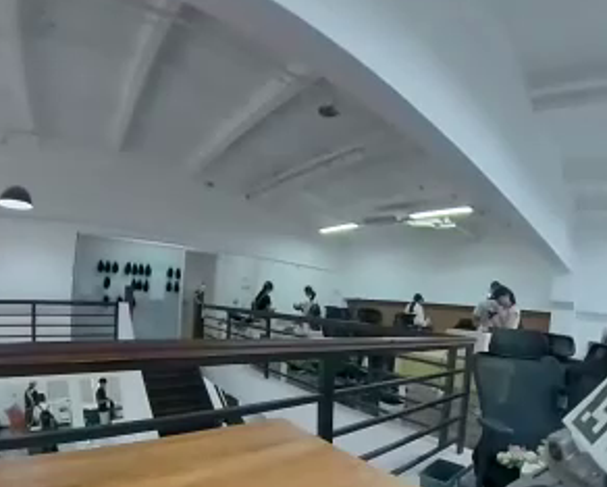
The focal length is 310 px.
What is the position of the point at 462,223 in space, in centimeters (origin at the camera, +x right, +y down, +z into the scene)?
(319.9, -56.4, 613.8)

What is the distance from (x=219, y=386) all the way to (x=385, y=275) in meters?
3.97

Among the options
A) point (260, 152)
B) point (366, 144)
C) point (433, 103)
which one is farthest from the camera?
point (260, 152)

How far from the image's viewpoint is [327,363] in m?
1.32

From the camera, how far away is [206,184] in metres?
7.72

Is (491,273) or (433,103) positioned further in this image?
(491,273)

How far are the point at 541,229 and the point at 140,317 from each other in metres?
7.41

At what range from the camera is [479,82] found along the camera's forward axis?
97.00 inches

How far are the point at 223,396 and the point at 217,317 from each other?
5.215 feet

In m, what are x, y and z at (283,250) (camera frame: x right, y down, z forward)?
(-0.425, 0.153, 7.242)

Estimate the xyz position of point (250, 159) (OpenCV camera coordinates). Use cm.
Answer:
(-105.6, -164.1, 673.6)

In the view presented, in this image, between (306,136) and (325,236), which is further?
(325,236)

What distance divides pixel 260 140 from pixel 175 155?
2.14 meters

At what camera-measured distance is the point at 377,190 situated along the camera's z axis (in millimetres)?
6740

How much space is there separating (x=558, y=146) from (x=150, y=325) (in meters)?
8.06

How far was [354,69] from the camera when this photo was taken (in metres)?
1.65

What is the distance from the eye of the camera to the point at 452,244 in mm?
6316

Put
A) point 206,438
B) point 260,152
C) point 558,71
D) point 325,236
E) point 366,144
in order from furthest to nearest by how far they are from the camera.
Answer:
1. point 325,236
2. point 260,152
3. point 366,144
4. point 558,71
5. point 206,438

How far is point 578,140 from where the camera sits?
3.39 metres

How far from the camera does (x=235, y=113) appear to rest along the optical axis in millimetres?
5378

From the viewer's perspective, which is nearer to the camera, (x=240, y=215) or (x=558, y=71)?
(x=558, y=71)

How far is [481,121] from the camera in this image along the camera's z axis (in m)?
2.39

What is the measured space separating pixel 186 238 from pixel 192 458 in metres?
6.99
